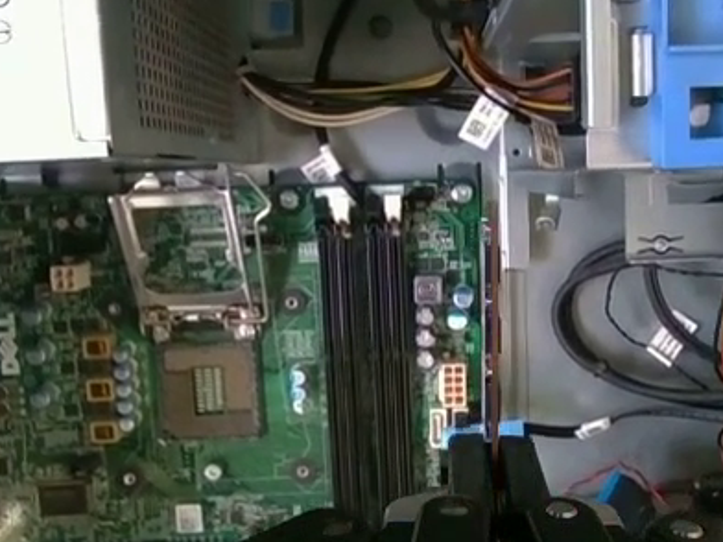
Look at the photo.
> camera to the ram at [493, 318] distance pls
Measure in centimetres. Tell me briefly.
The ram at [493, 318] is at a depth of 31.8 centimetres.
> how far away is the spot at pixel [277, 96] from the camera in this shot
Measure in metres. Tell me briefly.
The range from the camera to the spot at pixel [277, 96] is 0.294 metres.
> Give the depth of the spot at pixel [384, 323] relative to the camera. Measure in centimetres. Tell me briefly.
The z-distance from the camera to the spot at pixel [384, 323] is 30.7 centimetres.
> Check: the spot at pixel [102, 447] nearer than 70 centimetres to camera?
Yes.
